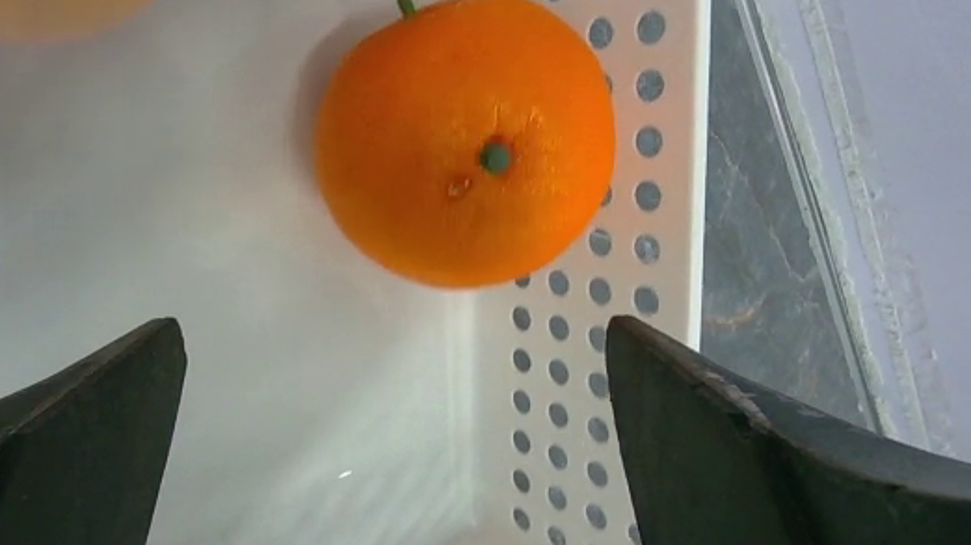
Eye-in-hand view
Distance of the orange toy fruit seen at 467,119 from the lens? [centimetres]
15.6 centimetres
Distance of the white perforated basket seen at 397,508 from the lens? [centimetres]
24.6 centimetres
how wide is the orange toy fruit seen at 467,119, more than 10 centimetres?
nope
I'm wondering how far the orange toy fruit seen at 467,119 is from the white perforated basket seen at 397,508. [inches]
5.9 inches
